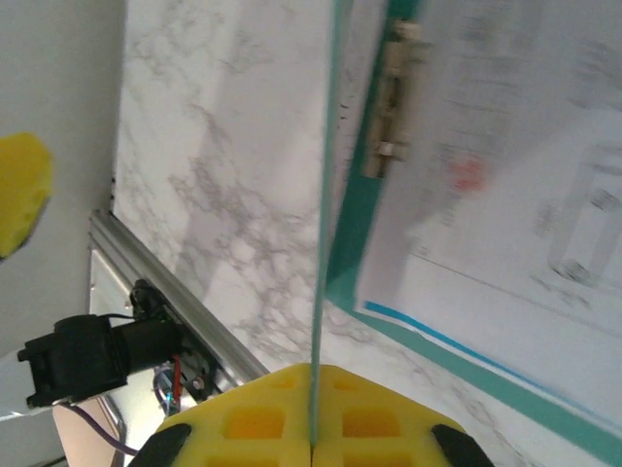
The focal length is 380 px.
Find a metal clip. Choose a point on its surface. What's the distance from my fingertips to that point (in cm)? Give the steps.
Where the fingertips would meet: at (313, 384), depth ~ 9.3 cm
Metal clip: at (404, 53), depth ~ 23.5 cm
Ahead = object depth - fingertip depth = 23.5 - 9.3 = 14.2 cm
Right of the fingertips ~ 5.7 cm
Down from the fingertips ~ -14.9 cm
Distance = sqrt(ahead**2 + right**2 + down**2) = sqrt(14.2**2 + 5.7**2 + (-14.9)**2) = 21.4 cm
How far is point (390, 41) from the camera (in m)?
0.240
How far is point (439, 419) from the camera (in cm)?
6.5
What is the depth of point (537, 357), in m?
0.202
